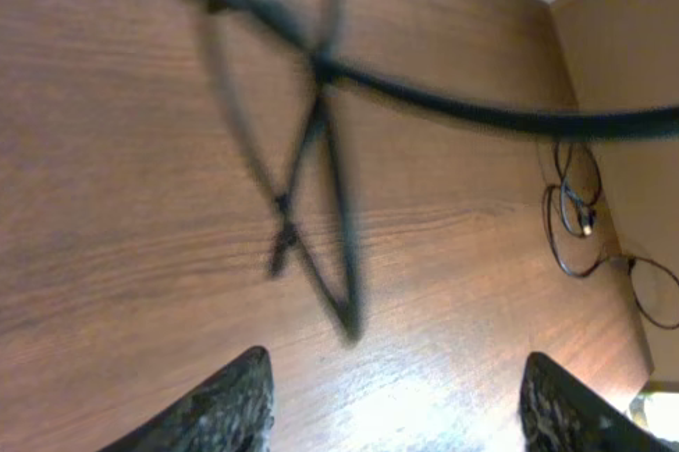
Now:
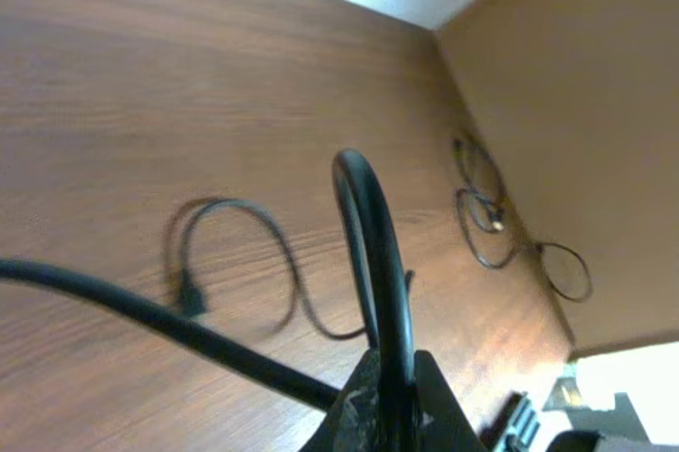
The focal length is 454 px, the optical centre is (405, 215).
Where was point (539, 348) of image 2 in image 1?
[611, 371]
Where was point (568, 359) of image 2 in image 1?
[642, 389]
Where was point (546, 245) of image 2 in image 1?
[639, 260]
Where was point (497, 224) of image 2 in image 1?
[587, 229]
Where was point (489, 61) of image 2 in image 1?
[608, 45]
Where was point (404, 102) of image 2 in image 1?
[504, 80]
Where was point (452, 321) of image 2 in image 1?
[519, 330]
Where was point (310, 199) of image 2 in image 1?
[385, 175]
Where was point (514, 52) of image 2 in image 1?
[641, 36]
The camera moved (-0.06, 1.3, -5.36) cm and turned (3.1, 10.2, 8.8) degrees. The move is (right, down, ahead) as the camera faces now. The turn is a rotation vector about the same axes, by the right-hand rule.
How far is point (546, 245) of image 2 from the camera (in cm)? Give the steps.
Match in image 1: (639, 260)
Lens distortion: small
With the camera's turn undone = (639, 260) rotated by (-3.1, -10.2, -8.8) degrees = (551, 253)
Disparity in y = 253 − 245 = 8 px, too small to triangulate
Estimated depth ≈ 103.2 cm
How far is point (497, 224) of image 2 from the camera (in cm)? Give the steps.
Match in image 1: (587, 229)
Lens distortion: small
With the camera's turn undone = (587, 229) rotated by (-3.1, -10.2, -8.8) degrees = (501, 232)
Disparity in y = 232 − 224 = 8 px, too small to triangulate
Estimated depth ≈ 93.5 cm
